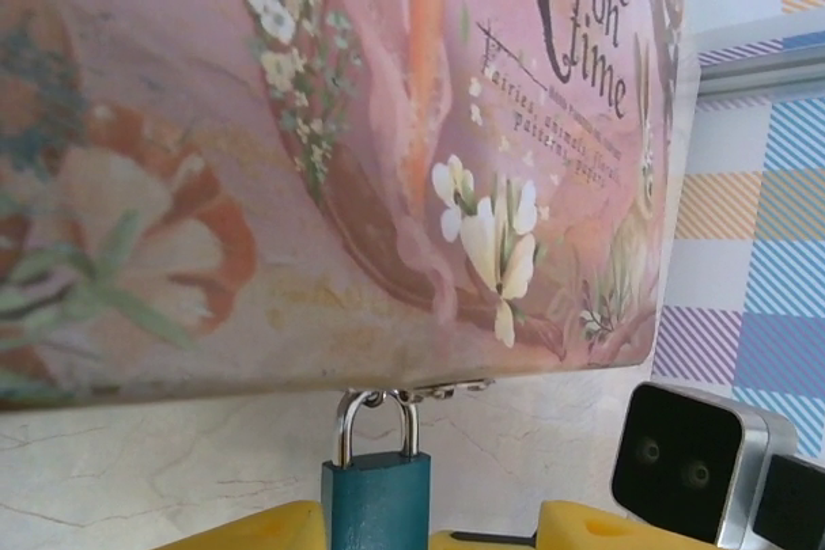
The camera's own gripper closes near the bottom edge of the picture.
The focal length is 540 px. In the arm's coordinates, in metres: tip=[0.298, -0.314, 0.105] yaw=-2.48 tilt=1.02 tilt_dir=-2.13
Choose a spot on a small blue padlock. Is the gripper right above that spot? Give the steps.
Small blue padlock: at (377, 516)
Where the gripper would land: (339, 498)
Offset right in the picture ≈ 0.006 m
Offset up in the picture ≈ -0.005 m
Picture right, in the arm's axes = (cos(yaw), sin(yaw)) = (cos(-2.48), sin(-2.48)) = (-0.789, -0.614)
Picture up, in the arm's axes = (-sin(yaw), cos(yaw)) = (0.614, -0.789)
Move = offset right × picture right + offset up × picture up = 0.006 × (-0.789, -0.614) + (-0.005) × (0.614, -0.789) = (-0.008, 0.000) m
Target = tip + move = (0.298, -0.314) + (-0.008, 0.000) = (0.290, -0.314) m
Distance to move = √((-0.008)² + 0.000²) = 0.008 m
Lined up (within 0.02 m)? 0.008 < 0.02, so yes
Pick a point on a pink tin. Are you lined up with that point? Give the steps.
Pink tin: at (341, 175)
Where the gripper would land: (339, 498)
Offset right in the picture ≈ -0.021 m
Offset up in the picture ≈ 0.058 m
Picture right, in the arm's axes = (cos(yaw), sin(yaw)) = (cos(-2.48), sin(-2.48)) = (-0.789, -0.614)
Picture up, in the arm's axes = (-sin(yaw), cos(yaw)) = (0.614, -0.789)
Move = offset right × picture right + offset up × picture up = -0.021 × (-0.789, -0.614) + 0.058 × (0.614, -0.789) = (0.052, -0.033) m
Target = tip + move = (0.298, -0.314) + (0.052, -0.033) = (0.350, -0.347) m
Distance to move = √(0.052² + (-0.033)²) = 0.062 m
Lined up (within 0.02 m)? 0.062 ≥ 0.02, so no
